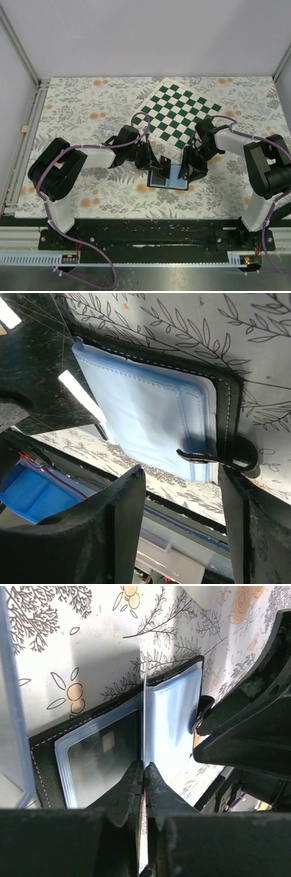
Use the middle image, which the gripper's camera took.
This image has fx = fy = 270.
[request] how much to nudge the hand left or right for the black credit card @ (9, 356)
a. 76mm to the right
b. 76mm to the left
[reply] b. 76mm to the left
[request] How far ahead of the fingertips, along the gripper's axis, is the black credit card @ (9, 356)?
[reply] 21mm.
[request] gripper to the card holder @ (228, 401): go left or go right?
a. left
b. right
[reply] b. right
